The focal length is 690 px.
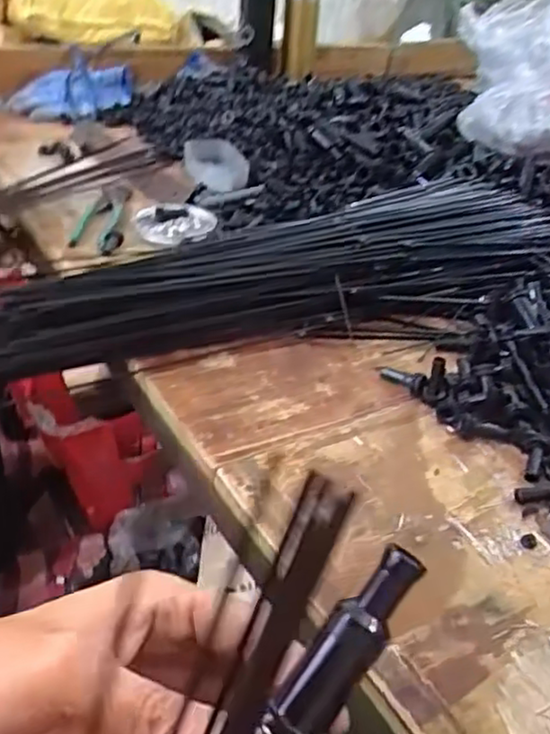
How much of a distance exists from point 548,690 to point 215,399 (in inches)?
11.51

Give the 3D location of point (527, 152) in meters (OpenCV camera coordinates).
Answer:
(0.325, -0.275, 0.892)

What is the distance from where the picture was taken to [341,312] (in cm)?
61.1

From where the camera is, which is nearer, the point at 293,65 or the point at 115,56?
the point at 115,56

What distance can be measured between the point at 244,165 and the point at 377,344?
384 millimetres

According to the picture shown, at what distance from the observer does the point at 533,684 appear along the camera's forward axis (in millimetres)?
347

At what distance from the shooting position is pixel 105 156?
0.888 m

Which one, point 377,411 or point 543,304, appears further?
point 543,304

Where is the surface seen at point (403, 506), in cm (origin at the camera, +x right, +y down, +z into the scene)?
(8.4, 9.1, 44.3)

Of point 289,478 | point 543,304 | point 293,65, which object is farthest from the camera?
point 293,65

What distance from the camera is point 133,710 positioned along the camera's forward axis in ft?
0.666

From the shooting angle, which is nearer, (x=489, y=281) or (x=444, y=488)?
(x=444, y=488)

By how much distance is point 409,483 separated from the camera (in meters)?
0.462

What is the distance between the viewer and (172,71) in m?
1.184

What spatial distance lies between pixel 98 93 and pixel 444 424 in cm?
83.6

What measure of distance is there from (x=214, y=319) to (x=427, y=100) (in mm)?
667

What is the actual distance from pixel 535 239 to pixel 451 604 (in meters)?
0.427

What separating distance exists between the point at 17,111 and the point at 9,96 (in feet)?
0.077

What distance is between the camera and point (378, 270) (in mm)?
631

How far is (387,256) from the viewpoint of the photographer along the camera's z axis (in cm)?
63.8

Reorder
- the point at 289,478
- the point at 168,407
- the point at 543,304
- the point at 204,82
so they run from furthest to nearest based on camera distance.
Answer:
the point at 204,82 > the point at 543,304 > the point at 168,407 > the point at 289,478

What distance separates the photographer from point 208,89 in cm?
109.0

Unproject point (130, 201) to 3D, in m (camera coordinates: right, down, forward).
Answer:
(-0.168, -0.192, 0.809)
